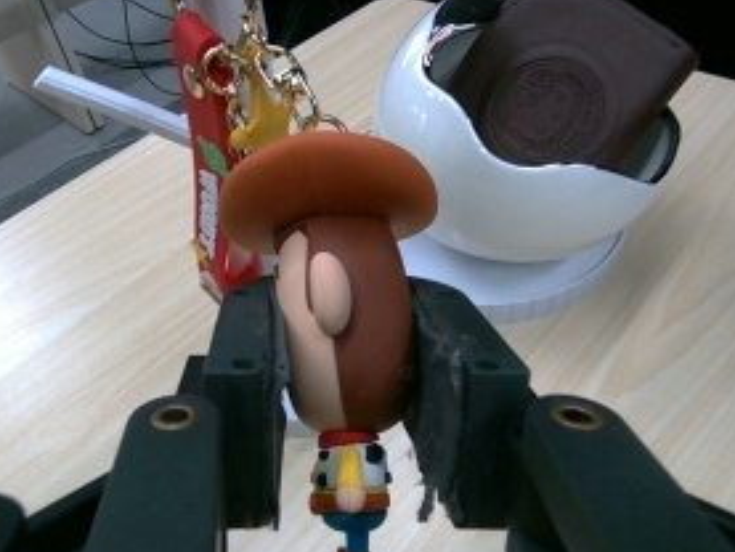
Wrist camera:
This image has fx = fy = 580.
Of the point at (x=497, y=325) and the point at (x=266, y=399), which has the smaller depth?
It's the point at (x=266, y=399).

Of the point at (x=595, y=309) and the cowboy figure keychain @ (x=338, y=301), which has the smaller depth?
It's the cowboy figure keychain @ (x=338, y=301).

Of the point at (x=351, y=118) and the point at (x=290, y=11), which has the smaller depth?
It's the point at (x=351, y=118).

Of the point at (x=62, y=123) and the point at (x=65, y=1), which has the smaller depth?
It's the point at (x=65, y=1).

